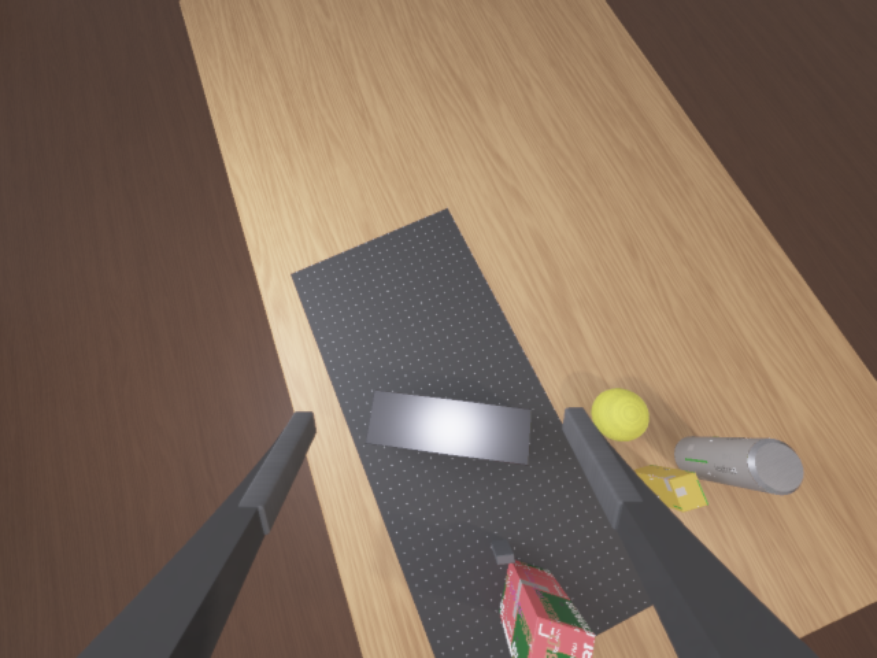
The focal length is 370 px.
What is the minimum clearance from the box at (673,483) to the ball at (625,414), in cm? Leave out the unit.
4
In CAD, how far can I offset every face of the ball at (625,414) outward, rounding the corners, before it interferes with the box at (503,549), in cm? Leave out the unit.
18
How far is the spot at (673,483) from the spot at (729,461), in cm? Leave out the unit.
6
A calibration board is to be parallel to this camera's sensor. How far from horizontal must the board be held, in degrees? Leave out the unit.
15
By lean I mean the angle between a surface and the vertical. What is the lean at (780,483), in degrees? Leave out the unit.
89
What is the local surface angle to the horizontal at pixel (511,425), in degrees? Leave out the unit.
0
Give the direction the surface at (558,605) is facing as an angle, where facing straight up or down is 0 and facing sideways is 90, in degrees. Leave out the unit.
90
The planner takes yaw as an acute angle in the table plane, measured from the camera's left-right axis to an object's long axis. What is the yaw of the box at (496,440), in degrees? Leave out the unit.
7
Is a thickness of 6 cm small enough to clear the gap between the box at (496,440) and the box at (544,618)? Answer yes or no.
Yes
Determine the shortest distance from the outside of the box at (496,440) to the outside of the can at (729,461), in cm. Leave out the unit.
20
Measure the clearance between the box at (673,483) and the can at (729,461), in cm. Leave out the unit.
3
